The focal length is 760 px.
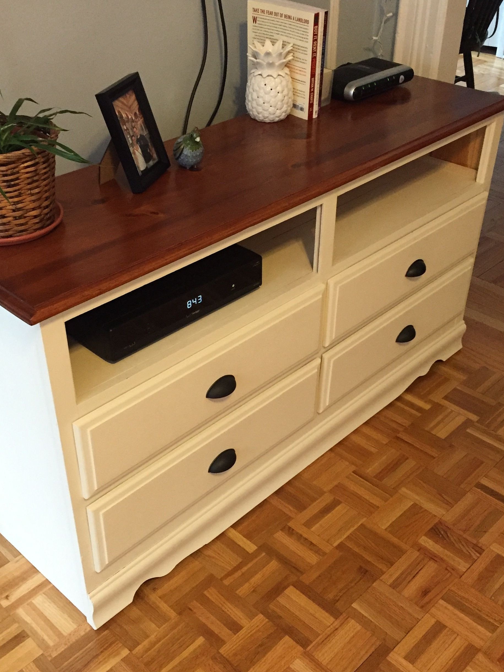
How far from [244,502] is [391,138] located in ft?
2.75

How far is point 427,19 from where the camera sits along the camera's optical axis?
6.86ft

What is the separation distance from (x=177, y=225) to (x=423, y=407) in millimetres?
1004

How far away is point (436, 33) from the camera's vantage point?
82.8 inches

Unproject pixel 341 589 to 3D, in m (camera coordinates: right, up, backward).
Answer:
(0.18, -0.50, -1.50)

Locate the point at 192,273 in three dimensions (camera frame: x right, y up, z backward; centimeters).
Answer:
(-11, 11, -139)

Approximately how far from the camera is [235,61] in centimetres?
180

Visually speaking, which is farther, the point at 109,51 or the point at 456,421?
the point at 456,421

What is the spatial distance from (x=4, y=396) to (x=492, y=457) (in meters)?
1.16

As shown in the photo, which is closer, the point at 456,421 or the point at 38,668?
the point at 38,668

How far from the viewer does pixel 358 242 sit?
164 cm

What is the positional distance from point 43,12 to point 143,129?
29 centimetres

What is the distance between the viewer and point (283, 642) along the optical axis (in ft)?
4.60

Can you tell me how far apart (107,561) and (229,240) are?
0.61 meters

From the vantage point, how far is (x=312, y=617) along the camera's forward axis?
57.0 inches

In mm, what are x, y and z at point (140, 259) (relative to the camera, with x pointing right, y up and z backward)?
(-168, 115, -1147)

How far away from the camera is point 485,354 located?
2200mm

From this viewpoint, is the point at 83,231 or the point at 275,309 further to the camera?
the point at 275,309

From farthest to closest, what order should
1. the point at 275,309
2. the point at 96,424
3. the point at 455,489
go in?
the point at 455,489 > the point at 275,309 > the point at 96,424

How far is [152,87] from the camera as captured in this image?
1653 millimetres

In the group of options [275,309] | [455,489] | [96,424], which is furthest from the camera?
[455,489]

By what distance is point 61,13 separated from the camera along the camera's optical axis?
1424 mm

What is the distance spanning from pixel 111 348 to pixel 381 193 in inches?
35.3
